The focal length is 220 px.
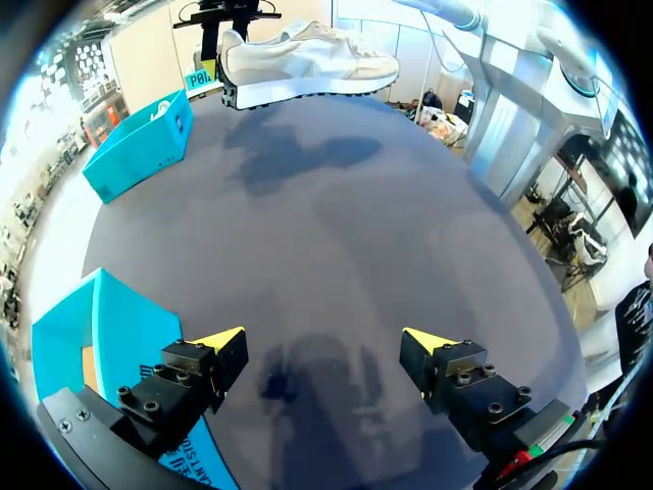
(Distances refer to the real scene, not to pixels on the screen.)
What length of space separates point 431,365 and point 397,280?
0.659ft

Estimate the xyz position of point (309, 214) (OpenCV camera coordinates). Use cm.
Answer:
(-2.3, -5.3, 32.2)

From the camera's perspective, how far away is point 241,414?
17.5cm

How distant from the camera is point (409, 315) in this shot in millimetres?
240

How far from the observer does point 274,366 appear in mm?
209

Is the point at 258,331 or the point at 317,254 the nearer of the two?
the point at 258,331

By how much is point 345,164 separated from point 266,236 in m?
0.21

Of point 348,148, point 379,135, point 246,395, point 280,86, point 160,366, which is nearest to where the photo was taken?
point 160,366

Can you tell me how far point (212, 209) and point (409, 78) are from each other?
2868 mm

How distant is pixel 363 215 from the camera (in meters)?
0.32

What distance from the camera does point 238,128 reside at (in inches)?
19.56

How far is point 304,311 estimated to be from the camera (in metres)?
0.24

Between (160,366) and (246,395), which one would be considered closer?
(160,366)

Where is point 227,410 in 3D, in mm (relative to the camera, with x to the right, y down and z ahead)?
(-111, 183, 176)

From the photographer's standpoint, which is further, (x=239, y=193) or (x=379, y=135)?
(x=379, y=135)

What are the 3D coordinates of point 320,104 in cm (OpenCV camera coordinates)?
(-1.2, -45.8, 57.0)

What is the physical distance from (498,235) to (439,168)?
189 millimetres

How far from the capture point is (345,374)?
0.676 ft

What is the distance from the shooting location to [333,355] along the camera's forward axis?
21.8 cm

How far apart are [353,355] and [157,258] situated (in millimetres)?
330

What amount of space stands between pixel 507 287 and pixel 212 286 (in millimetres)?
447

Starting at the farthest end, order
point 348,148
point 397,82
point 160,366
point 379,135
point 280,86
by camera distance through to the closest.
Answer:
point 397,82
point 379,135
point 348,148
point 280,86
point 160,366

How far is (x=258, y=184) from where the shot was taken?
0.36m
